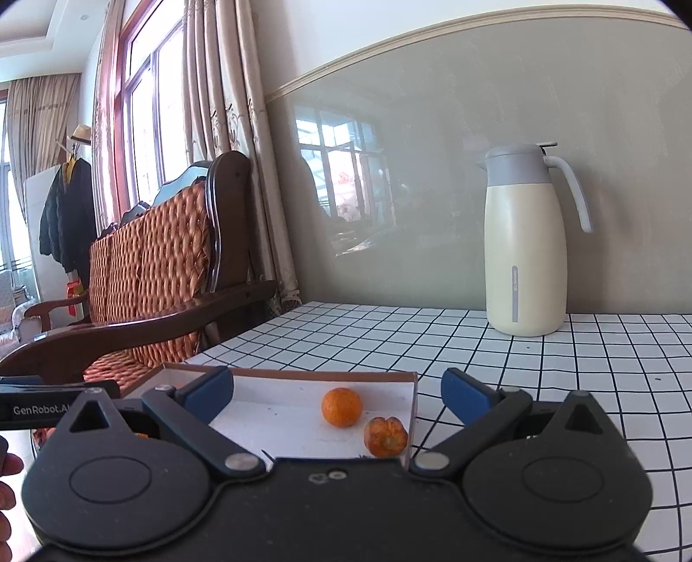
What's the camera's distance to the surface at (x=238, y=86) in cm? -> It's about 71.1 cm away.
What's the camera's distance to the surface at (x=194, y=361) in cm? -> It's about 51.0 cm away.
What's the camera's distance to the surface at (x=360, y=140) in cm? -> It's about 64.4 cm away.
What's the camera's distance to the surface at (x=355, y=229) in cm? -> It's about 71.2 cm away.
